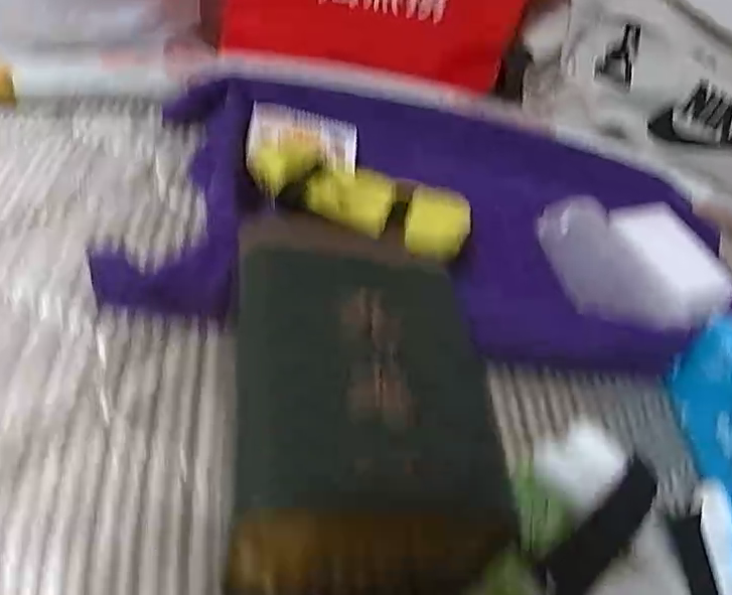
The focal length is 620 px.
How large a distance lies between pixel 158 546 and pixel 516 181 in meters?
0.345

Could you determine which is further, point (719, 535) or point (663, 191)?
point (663, 191)

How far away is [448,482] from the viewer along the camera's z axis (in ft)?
0.508

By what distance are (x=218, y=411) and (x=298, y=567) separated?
89 millimetres

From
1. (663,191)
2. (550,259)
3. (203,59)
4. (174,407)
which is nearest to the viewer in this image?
(174,407)

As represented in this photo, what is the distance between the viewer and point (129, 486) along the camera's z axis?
19.7 centimetres

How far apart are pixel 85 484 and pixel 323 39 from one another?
1.273 ft

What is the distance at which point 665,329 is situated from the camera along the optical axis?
289 mm

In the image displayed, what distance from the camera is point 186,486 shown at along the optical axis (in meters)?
0.202

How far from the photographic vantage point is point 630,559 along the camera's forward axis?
0.611ft

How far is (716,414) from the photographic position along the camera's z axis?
272 millimetres

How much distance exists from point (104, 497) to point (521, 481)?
149 mm

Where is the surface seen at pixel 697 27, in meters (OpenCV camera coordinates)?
(0.294, -0.271, 0.475)

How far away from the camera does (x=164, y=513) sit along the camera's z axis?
0.192m

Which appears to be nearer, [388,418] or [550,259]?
[388,418]

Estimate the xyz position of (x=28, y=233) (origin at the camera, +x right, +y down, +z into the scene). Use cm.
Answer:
(-17.0, -4.3, 28.6)

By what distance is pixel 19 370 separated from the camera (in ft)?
0.729

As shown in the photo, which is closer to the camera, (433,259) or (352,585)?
(352,585)

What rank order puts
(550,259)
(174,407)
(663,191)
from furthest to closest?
(663,191) → (550,259) → (174,407)

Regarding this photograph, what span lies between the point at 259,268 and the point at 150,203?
14.9 centimetres

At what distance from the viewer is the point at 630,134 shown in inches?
19.65

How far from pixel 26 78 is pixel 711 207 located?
0.554m

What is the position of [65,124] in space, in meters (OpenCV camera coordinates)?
(-0.193, -0.128, 0.371)
